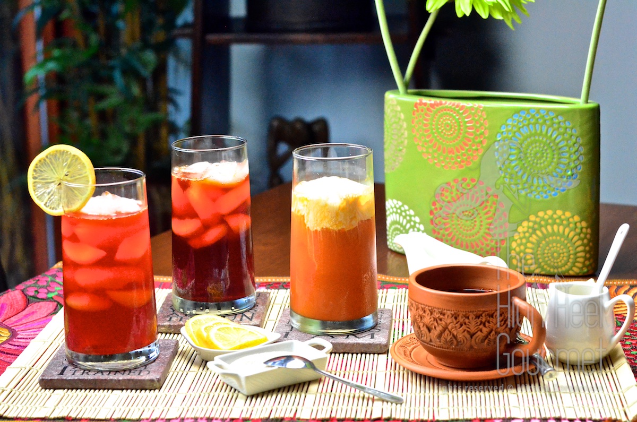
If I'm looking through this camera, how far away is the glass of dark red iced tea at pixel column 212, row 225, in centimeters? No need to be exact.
Its depth is about 93 cm.

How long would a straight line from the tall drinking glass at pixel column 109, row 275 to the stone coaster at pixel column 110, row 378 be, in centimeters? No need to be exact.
Looks like 8 cm.

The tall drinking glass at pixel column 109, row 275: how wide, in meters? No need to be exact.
My estimate is 0.07 m.

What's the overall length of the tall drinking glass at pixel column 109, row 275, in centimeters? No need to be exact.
Best guess, 15 cm.

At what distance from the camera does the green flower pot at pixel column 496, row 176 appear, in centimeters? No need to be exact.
Its depth is about 109 cm.

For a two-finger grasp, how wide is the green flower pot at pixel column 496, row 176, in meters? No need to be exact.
It's about 0.22 m across.

